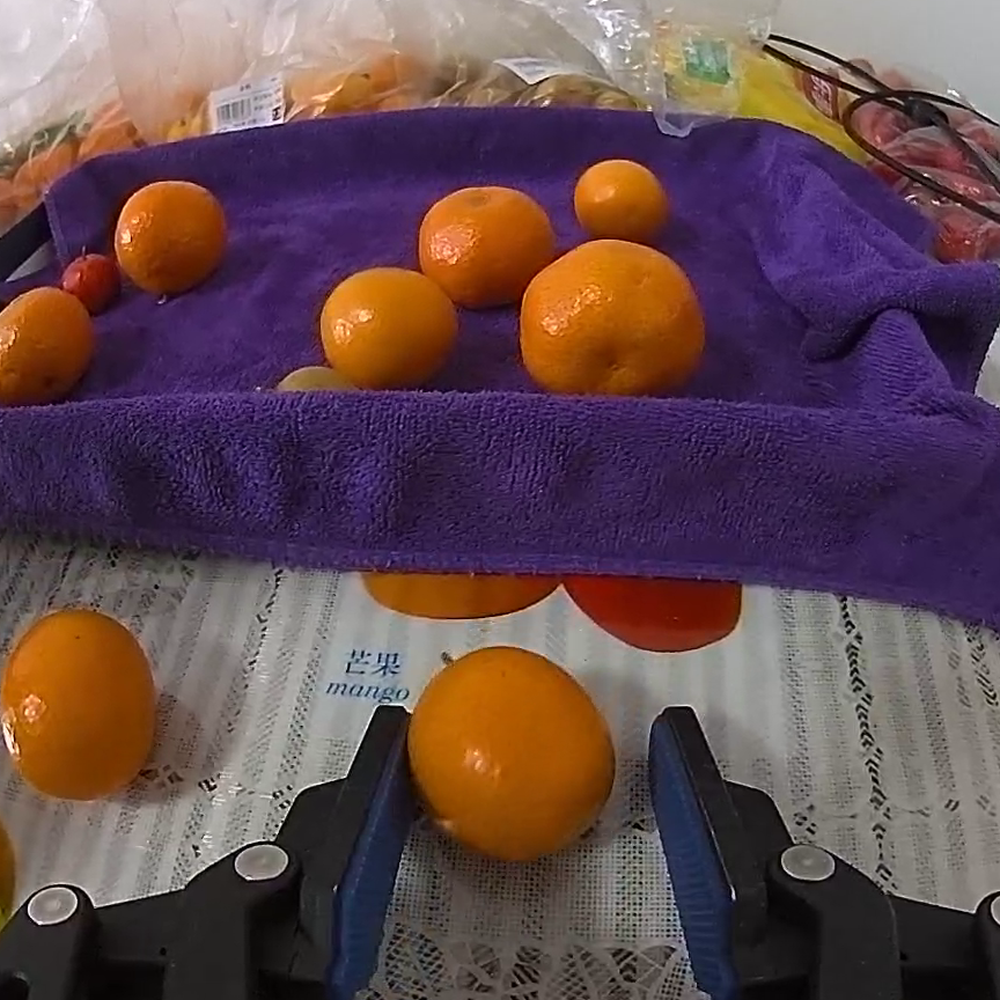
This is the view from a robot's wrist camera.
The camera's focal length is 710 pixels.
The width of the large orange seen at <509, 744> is 3.3 cm.
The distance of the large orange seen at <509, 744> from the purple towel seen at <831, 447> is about 8.0 cm.
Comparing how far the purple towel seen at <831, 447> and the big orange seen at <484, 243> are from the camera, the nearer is the purple towel.
